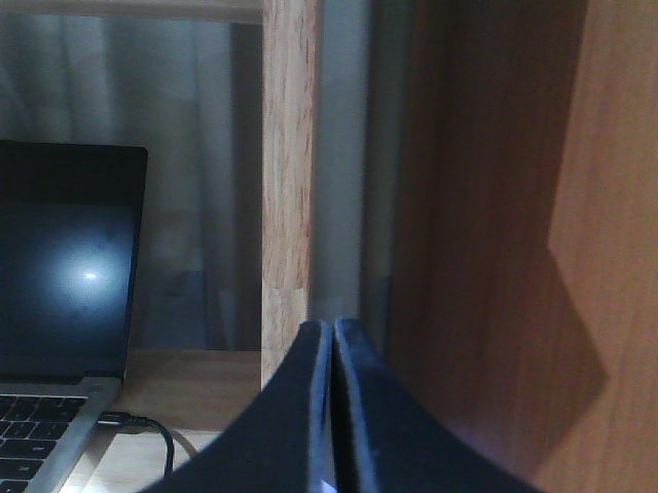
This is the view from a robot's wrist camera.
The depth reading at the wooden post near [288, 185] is 22.6 centimeters.
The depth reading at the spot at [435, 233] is 54.7 centimeters.
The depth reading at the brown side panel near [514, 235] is 37.1 centimeters.
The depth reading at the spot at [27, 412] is 38.5 centimeters.
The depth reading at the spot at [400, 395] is 8.4 centimeters.
